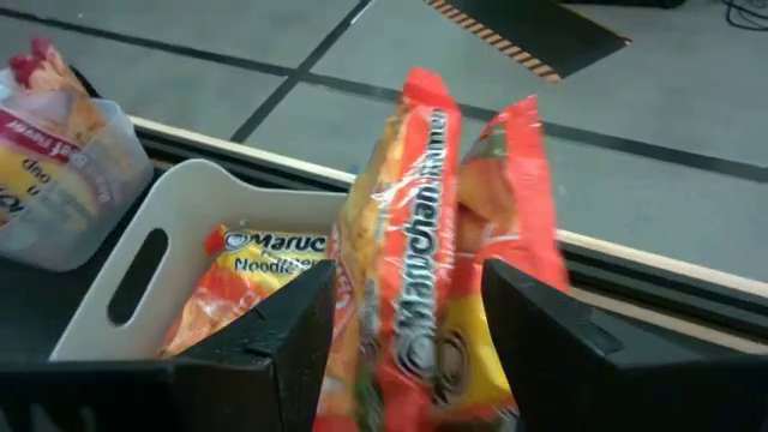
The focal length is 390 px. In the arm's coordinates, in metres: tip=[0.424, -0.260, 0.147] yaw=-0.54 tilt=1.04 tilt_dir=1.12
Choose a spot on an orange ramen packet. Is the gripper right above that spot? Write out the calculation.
Orange ramen packet: at (393, 229)
Spot straight below the gripper: (420, 291)
Offset right in the picture ≈ -0.007 m
Offset up in the picture ≈ 0.020 m
Picture right, in the arm's axes = (cos(yaw), sin(yaw)) = (cos(-0.54), sin(-0.54)) = (0.858, -0.514)
Picture up, in the arm's axes = (-sin(yaw), cos(yaw)) = (0.514, 0.858)
Move = offset right × picture right + offset up × picture up = -0.007 × (0.858, -0.514) + 0.020 × (0.514, 0.858) = (0.004, 0.021) m
Target = tip + move = (0.424, -0.260) + (0.004, 0.021) = (0.428, -0.239) m
Distance to move = √(0.004² + 0.021²) = 0.021 m
Lined up (within 0.02 m)? 0.021 ≥ 0.02, so no
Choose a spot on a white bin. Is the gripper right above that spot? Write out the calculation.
White bin: at (198, 198)
Spot straight below the gripper: (420, 291)
Offset right in the picture ≈ -0.134 m
Offset up in the picture ≈ 0.104 m
Picture right, in the arm's axes = (cos(yaw), sin(yaw)) = (cos(-0.54), sin(-0.54)) = (0.858, -0.514)
Picture up, in the arm's axes = (-sin(yaw), cos(yaw)) = (0.514, 0.858)
Move = offset right × picture right + offset up × picture up = -0.134 × (0.858, -0.514) + 0.104 × (0.514, 0.858) = (-0.062, 0.158) m
Target = tip + move = (0.424, -0.260) + (-0.062, 0.158) = (0.362, -0.102) m
Distance to move = √((-0.062)² + 0.158²) = 0.170 m
Lined up (within 0.02 m)? 0.170 ≥ 0.02, so no
